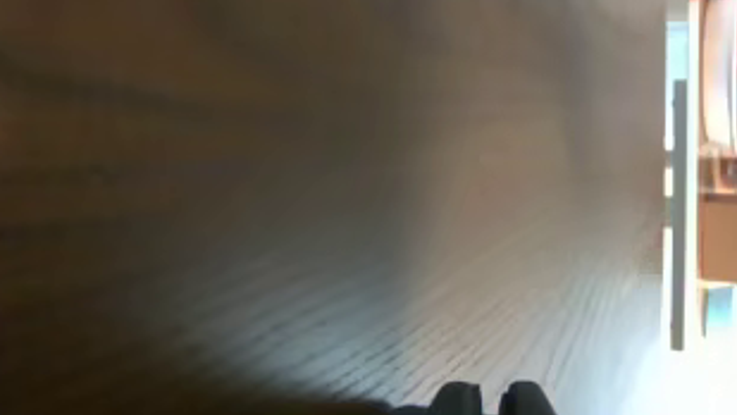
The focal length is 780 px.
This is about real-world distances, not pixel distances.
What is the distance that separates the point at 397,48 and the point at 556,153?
236mm

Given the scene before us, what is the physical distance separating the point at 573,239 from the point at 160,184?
408mm

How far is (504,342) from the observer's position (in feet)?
1.411

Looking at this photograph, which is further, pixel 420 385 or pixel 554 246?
pixel 554 246

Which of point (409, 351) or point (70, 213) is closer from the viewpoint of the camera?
point (70, 213)

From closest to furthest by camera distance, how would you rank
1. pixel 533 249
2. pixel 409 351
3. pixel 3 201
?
pixel 3 201
pixel 409 351
pixel 533 249

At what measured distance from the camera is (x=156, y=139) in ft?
0.641

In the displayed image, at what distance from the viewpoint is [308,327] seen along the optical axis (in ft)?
0.849

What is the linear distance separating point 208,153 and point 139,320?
46 mm

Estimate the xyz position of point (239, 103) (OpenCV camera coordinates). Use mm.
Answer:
(-35, -29, 220)

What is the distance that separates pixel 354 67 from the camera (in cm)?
27.2

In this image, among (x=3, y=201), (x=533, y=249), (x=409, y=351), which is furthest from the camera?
(x=533, y=249)

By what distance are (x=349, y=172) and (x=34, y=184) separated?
123 millimetres

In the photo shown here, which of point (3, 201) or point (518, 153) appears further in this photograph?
point (518, 153)

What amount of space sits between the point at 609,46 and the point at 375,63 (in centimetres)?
40.5

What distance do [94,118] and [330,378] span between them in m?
0.131

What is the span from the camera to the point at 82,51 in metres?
0.174

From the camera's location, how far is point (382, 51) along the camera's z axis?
0.289 meters

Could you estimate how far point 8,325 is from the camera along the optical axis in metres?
0.166

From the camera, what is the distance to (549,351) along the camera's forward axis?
1.673 feet

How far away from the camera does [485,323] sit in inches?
15.80

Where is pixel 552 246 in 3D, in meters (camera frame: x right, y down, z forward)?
(0.122, 0.026, 0.503)

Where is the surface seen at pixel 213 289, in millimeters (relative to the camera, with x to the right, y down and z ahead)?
(-40, 21, 217)
